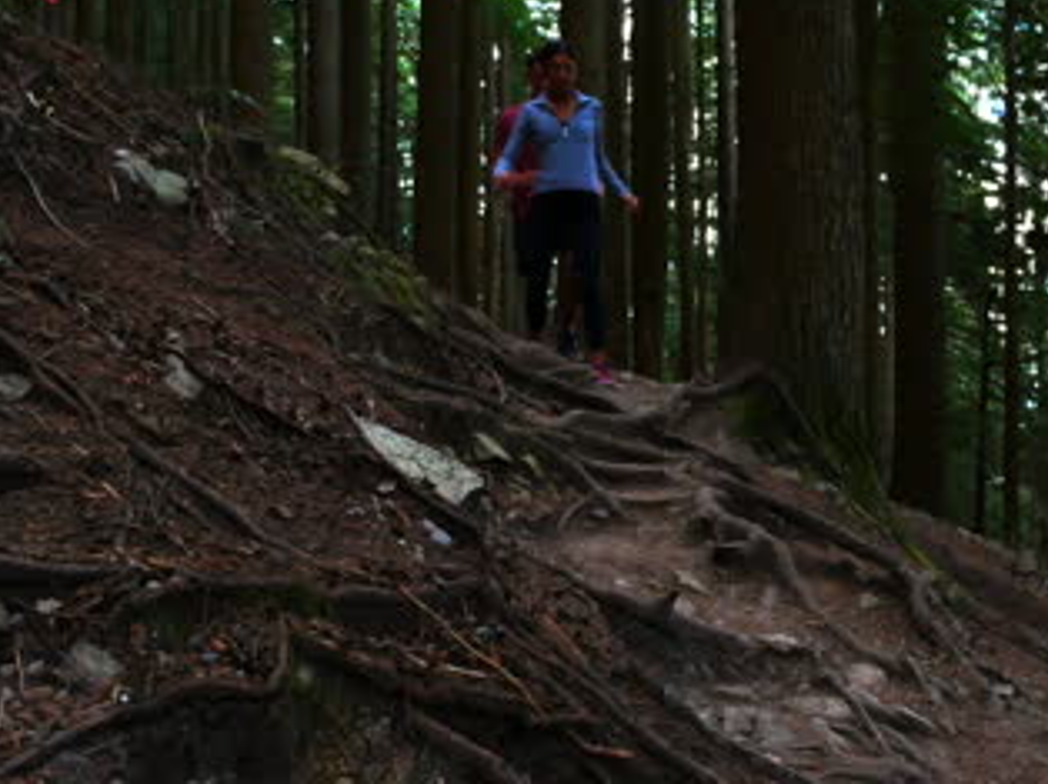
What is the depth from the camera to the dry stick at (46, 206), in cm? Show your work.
Edges: (12, 154), (87, 248)
True size parallel to the image plane ≈ 43.6 cm
Apparent size = √((87 - 12)² + (248 - 154)²) = 120 px
Focal length ≈ 1240 px
Distance = focal length × true size / apparent size = 1240 × 43.6 / 120 = 450.5 cm
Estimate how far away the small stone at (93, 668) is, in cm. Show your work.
Edges: (64, 654), (118, 680)
True size parallel to the image plane ≈ 12.2 cm
Apparent size = √((118 - 64)² + (680 - 654)²) = 60 px
Distance = focal length × true size / apparent size = 1240 × 12.2 / 60 = 252.1 cm
